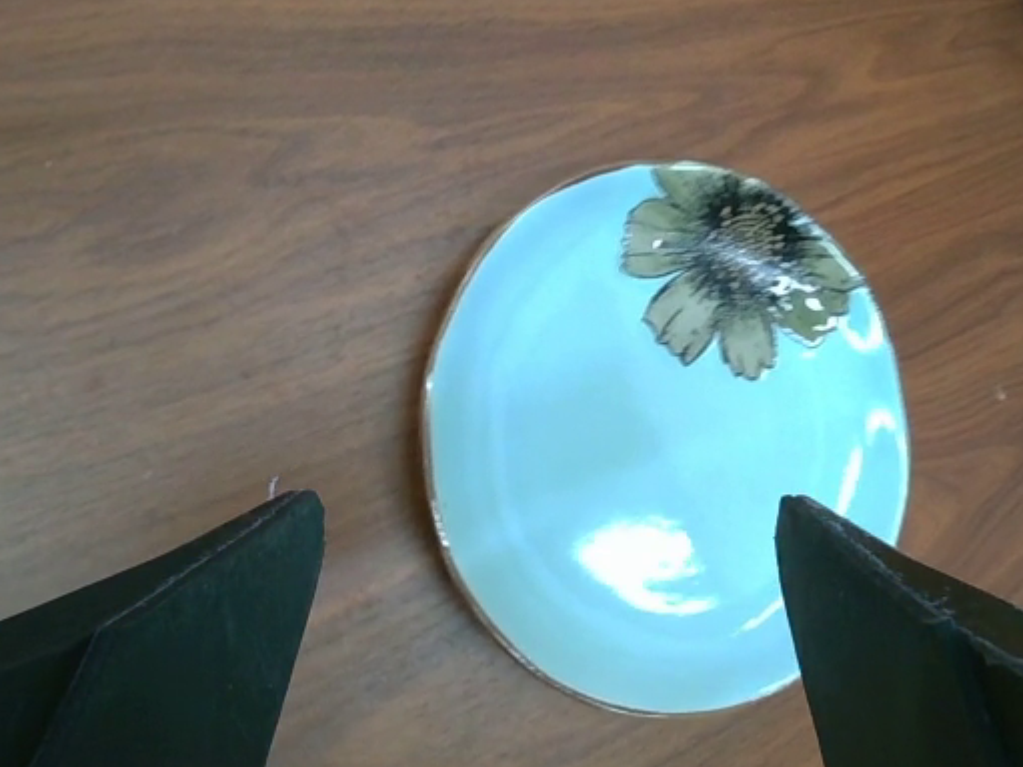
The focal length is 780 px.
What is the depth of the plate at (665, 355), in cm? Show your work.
True span ≈ 19.3 cm
Edges: (630, 164), (699, 712)
Apparent span = √((699 - 630)² + (712 - 164)²) = 552 px
Depth = focal length × true span / apparent span = 780 × 19.3 / 552 = 27.3 cm
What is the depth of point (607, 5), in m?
0.301
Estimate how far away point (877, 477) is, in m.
0.314
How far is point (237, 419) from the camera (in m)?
0.239
